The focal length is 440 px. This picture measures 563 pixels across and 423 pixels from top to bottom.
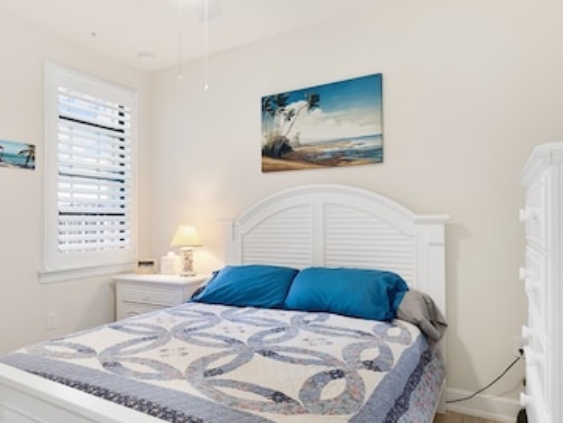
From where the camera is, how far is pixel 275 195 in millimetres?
3421

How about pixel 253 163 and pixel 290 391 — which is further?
pixel 253 163

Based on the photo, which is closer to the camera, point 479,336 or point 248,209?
point 479,336

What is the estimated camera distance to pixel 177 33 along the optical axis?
3372 mm

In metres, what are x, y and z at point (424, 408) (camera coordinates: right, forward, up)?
(0.62, 2.07, -0.88)

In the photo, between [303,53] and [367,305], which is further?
[303,53]

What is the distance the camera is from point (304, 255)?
331 centimetres

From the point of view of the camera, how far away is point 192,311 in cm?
268

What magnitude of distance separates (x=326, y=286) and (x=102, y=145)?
226 centimetres

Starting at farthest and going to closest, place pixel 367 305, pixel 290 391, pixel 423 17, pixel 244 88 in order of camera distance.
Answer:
1. pixel 244 88
2. pixel 423 17
3. pixel 367 305
4. pixel 290 391

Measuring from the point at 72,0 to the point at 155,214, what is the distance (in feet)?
6.44

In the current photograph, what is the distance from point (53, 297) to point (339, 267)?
2.16m

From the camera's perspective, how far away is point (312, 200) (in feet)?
10.9

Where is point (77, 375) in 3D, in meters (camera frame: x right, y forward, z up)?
(-0.76, 1.50, -0.61)

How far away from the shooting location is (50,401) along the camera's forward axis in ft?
4.33

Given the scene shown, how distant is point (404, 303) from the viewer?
2700mm

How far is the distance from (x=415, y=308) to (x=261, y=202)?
54.3 inches

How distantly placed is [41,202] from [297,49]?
2.28 m

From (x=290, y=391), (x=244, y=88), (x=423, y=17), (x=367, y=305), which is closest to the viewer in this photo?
(x=290, y=391)

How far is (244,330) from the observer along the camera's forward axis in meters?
2.29

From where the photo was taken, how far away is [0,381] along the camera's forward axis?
1.45 m

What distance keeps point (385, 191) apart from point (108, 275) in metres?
2.37

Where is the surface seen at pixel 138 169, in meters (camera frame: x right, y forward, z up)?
(-1.37, 3.98, 0.40)
